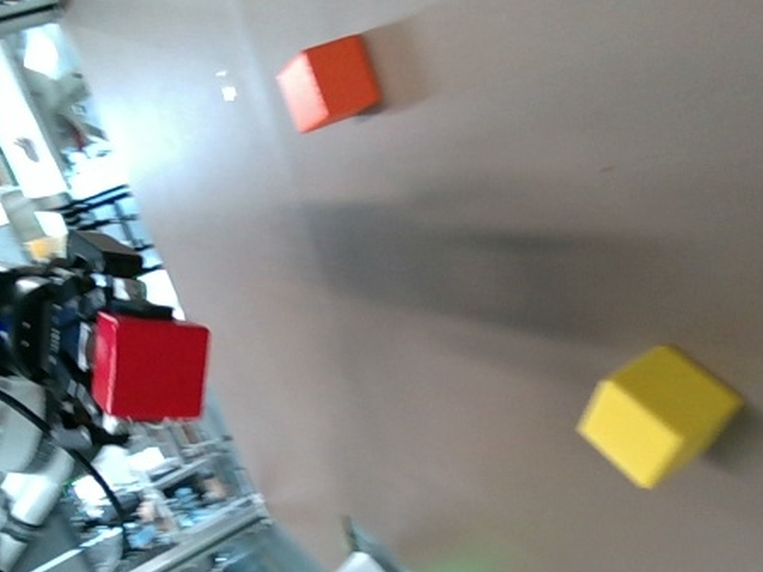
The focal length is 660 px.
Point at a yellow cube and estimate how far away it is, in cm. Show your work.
Location: (658, 414)
Endpoints: (613, 462), (697, 364)
Apparent span = √((697 − 613)² + (462 − 364)²) = 129 px
True span ≈ 6.8 cm
Depth = focal length × true span / apparent span = 660 × 6.8 / 129 = 34.8 cm
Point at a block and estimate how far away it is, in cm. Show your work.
Location: (328, 86)
Endpoints: (285, 97), (372, 68)
Apparent span = √((372 − 285)² + (97 − 68)²) = 92 px
True span ≈ 6.9 cm
Depth = focal length × true span / apparent span = 660 × 6.9 / 92 = 49.5 cm
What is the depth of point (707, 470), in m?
0.376
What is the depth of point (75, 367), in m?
0.371
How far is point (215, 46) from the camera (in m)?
0.683
